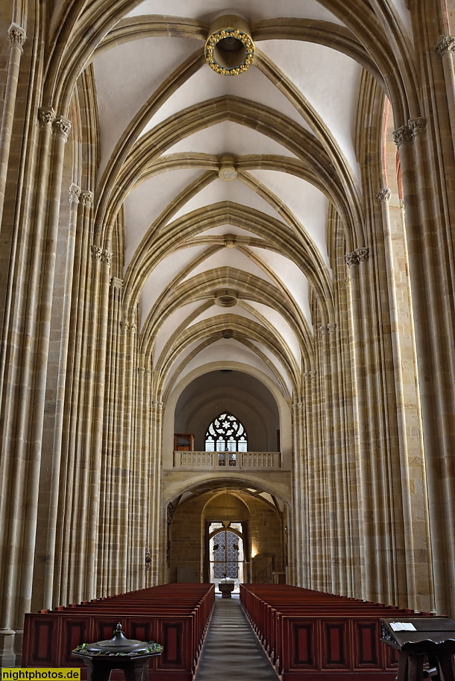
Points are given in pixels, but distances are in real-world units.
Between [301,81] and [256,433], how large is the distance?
938 inches

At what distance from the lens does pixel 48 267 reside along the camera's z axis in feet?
32.2

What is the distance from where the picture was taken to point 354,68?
13664 mm

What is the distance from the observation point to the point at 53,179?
1016cm

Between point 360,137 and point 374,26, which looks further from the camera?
point 360,137

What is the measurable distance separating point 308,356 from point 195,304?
17.3ft

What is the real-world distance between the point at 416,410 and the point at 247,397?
23630 mm

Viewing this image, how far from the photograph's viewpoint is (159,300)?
23.4 meters

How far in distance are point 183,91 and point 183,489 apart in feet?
61.2

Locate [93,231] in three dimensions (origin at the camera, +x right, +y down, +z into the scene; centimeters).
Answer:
(-282, -230, 1458)

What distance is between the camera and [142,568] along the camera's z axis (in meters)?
22.3

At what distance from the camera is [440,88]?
31.0ft

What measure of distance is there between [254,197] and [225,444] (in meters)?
18.6

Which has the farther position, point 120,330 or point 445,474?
point 120,330

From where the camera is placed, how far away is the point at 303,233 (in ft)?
62.9

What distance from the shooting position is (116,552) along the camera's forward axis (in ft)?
56.9

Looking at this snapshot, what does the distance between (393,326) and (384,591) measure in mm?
4744

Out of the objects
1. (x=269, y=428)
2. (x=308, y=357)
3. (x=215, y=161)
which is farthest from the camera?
(x=269, y=428)

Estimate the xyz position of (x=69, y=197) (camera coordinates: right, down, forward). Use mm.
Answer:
(-3153, -2861, 13812)

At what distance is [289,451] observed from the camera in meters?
30.2

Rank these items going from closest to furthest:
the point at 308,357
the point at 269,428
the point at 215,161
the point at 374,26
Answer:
the point at 374,26, the point at 215,161, the point at 308,357, the point at 269,428

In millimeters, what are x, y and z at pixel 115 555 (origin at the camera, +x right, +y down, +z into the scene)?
(-2806, 5388, 17328)
